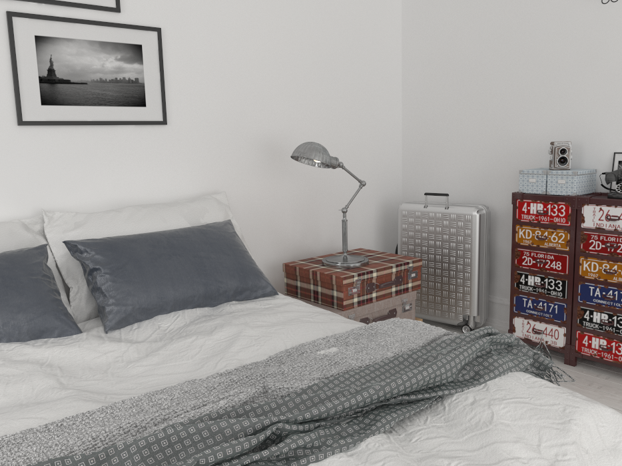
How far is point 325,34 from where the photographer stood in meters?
3.74

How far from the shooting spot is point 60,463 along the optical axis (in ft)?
4.14

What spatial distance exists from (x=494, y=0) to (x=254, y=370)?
9.50 ft

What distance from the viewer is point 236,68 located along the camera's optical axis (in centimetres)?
334

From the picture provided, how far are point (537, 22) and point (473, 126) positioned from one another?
0.72m

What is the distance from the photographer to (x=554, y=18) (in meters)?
3.35

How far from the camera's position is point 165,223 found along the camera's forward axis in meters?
2.81

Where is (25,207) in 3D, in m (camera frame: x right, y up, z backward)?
(-1.30, 0.12, -2.70)

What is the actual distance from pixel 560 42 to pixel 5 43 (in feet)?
9.39

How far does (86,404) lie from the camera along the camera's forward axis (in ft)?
5.52

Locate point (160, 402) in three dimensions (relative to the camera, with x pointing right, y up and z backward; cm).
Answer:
(-41, -46, -161)

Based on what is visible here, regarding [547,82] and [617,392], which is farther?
[547,82]

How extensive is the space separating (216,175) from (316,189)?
0.76 meters

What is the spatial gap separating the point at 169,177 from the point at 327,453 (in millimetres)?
2089

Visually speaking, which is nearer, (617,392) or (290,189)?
(617,392)

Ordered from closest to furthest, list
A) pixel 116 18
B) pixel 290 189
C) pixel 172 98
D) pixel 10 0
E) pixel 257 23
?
pixel 10 0, pixel 116 18, pixel 172 98, pixel 257 23, pixel 290 189

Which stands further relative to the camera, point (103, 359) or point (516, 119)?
point (516, 119)

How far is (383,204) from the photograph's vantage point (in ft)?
14.0

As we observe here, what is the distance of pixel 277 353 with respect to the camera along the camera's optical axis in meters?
1.91

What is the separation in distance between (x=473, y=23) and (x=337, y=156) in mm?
1202

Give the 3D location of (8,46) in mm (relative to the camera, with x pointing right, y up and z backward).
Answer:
(-1317, 815, -2585)

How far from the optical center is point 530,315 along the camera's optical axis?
3.39 m

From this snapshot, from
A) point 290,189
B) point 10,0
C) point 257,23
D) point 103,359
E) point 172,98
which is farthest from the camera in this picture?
point 290,189
